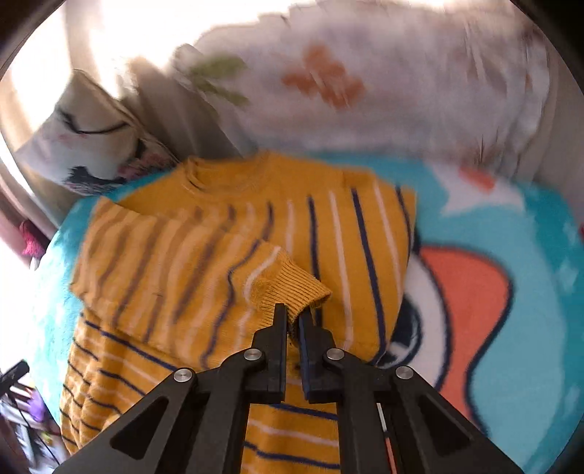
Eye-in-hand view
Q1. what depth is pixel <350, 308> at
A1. About 0.149 meters.

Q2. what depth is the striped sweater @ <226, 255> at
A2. About 0.185 meters.

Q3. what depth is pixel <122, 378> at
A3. About 0.158 meters.

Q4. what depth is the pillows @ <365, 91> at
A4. About 0.178 meters.

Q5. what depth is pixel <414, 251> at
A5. About 0.182 meters.

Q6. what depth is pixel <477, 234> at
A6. About 0.170 meters.

